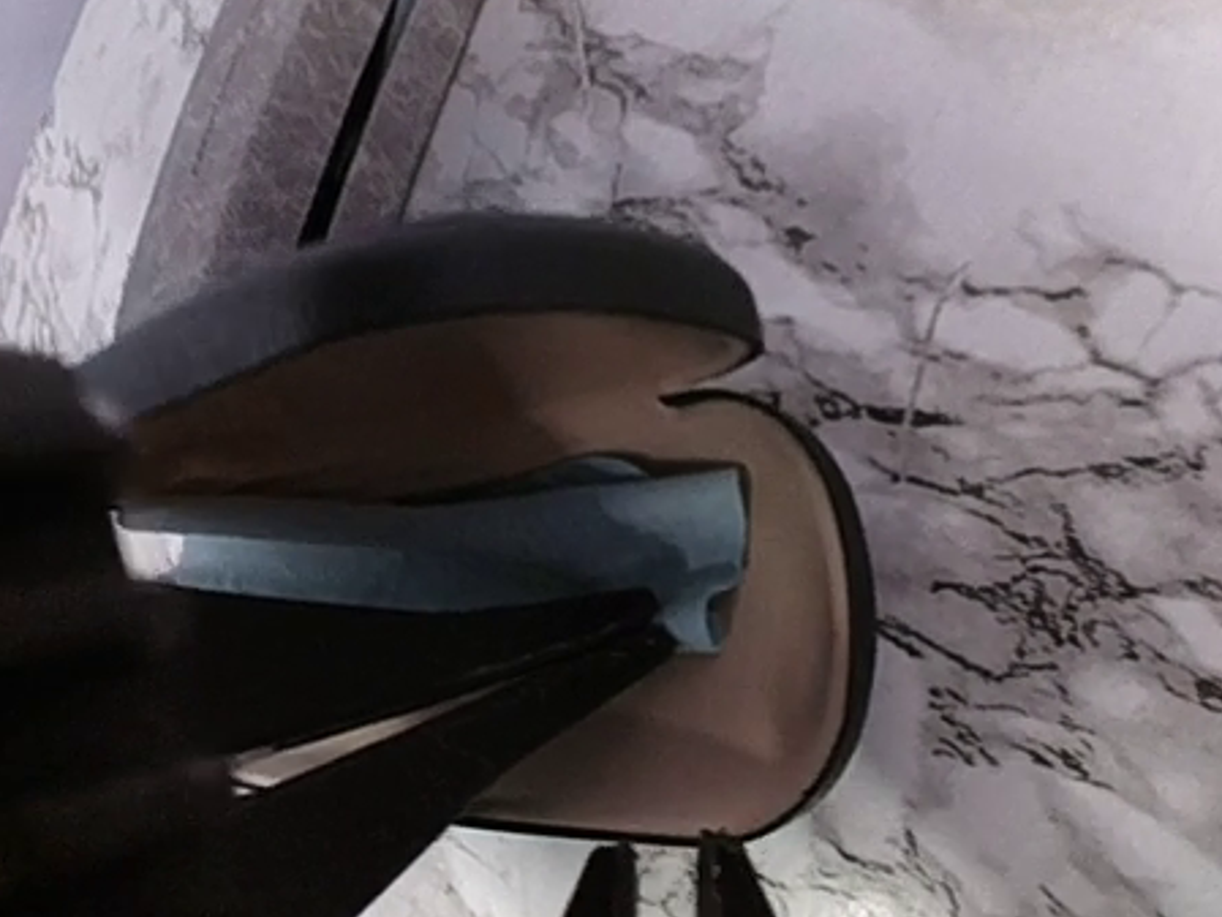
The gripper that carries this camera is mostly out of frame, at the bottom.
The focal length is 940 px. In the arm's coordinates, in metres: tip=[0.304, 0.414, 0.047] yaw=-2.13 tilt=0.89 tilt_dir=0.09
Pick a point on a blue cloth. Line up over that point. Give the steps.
Blue cloth: pixel (583, 526)
Where the gripper would land: (814, 823)
Gap right in the picture ≈ -0.025 m
Gap up in the picture ≈ 0.042 m
Picture right, in the arm's axes = (cos(yaw), sin(yaw)) = (cos(-2.13), sin(-2.13)) = (-0.531, -0.848)
Picture up, in the arm's axes = (-sin(yaw), cos(yaw)) = (0.848, -0.531)
Move = gap right × picture right + gap up × picture up = -0.025 × (-0.531, -0.848) + 0.042 × (0.848, -0.531) = (0.049, -0.001) m
Target = tip + move = (0.304, 0.414) + (0.049, -0.001) = (0.353, 0.413) m
Length of the move = √(0.049² + (-0.001)²) = 0.049 m
Lined up already (within 0.02 m)? 0.049 ≥ 0.02, so no
